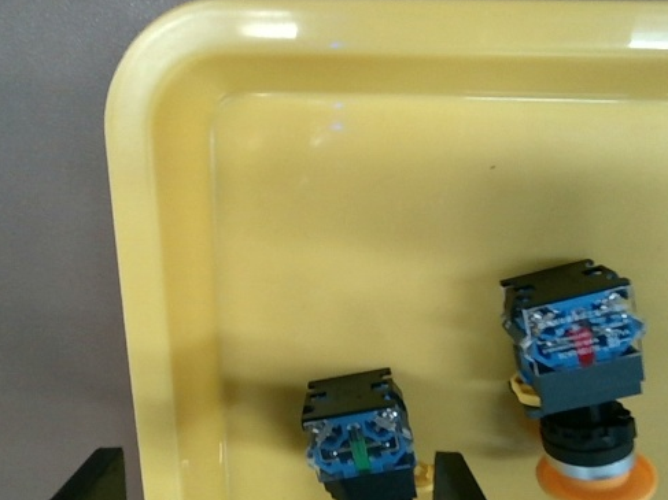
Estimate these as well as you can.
Query: What's the distance from my viewpoint to point column 136, row 237 (m)?
Result: 0.160
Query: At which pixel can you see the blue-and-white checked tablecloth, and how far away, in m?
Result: Can't see any blue-and-white checked tablecloth.
Query: Can you estimate how far point column 538, row 373 is from the yellow tray at column 152, row 284 (m)?
Result: 0.126
